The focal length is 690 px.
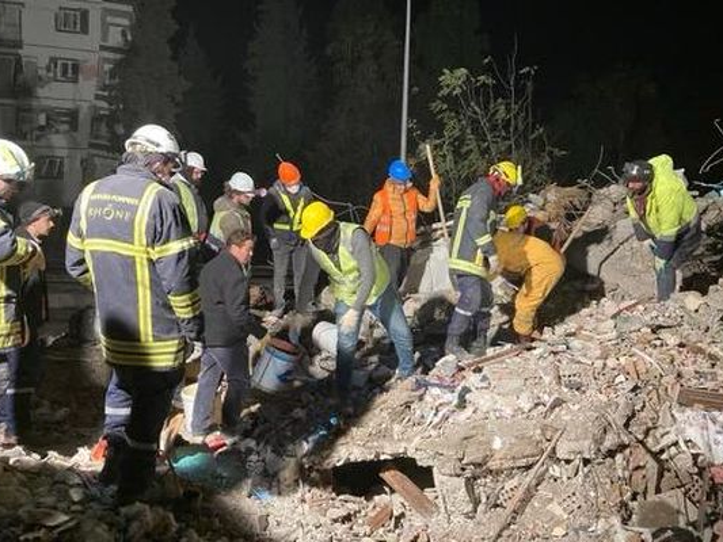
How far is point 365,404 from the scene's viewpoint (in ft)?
19.6

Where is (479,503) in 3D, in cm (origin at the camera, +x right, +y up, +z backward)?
(90, -178, -526)

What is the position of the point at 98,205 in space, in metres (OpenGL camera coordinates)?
(-1.37, 0.34, -3.59)

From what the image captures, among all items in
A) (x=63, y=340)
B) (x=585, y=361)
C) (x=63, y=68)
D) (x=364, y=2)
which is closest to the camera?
(x=585, y=361)

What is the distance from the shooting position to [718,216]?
9052mm

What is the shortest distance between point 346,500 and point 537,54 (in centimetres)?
2721

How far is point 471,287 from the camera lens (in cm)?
653

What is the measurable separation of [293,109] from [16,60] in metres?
13.6

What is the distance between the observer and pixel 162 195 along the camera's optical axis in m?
3.53

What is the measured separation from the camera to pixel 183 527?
12.6 ft

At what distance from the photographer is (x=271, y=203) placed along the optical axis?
8.03 meters

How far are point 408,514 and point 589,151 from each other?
20390 mm

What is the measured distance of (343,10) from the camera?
30.5m

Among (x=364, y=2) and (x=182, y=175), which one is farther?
(x=364, y=2)

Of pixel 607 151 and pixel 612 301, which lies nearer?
pixel 612 301

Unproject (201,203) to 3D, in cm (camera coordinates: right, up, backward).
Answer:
(-154, 65, -664)

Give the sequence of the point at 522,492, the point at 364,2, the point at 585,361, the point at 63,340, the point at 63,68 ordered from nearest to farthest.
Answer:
the point at 522,492 → the point at 585,361 → the point at 63,340 → the point at 63,68 → the point at 364,2

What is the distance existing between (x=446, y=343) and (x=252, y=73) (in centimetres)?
2867

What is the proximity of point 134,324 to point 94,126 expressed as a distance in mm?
21233

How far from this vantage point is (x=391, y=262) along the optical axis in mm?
7931

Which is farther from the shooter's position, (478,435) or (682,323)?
(682,323)

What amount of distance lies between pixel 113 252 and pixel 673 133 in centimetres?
2271

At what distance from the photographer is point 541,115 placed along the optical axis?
26.0m
